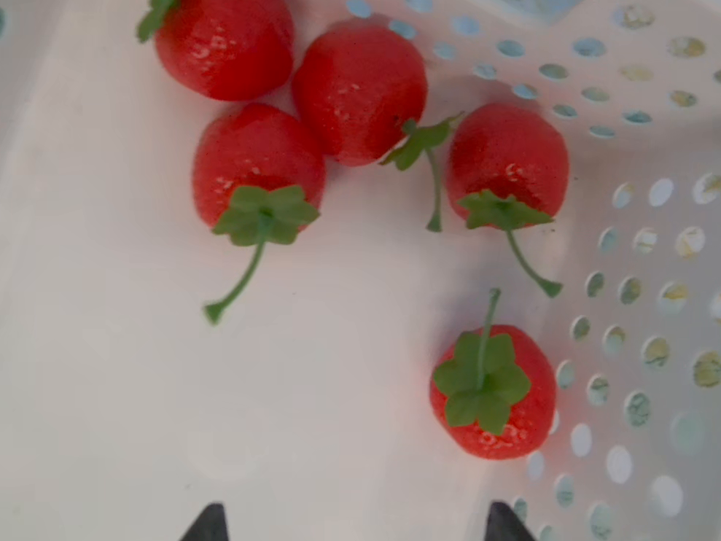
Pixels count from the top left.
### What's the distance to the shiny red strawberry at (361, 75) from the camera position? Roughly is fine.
Approximately 14 centimeters.

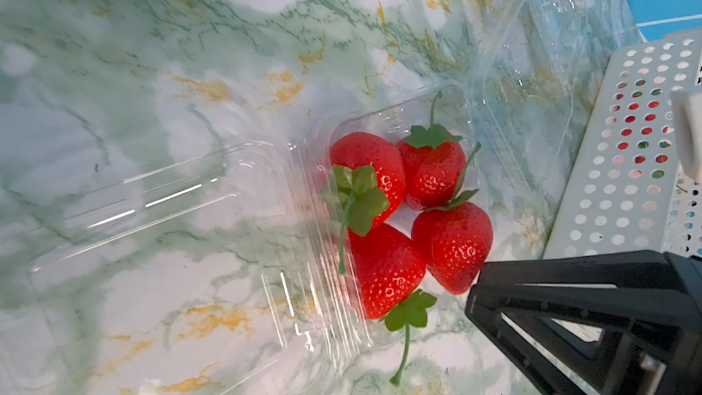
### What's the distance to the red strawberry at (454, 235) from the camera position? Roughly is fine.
Approximately 20 centimeters.

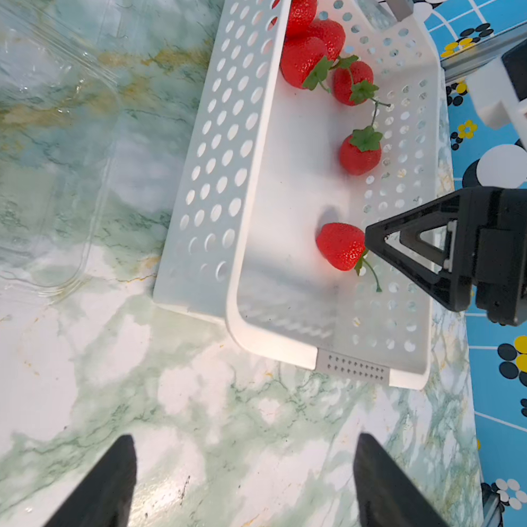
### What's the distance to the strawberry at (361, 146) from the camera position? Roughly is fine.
Approximately 33 centimeters.

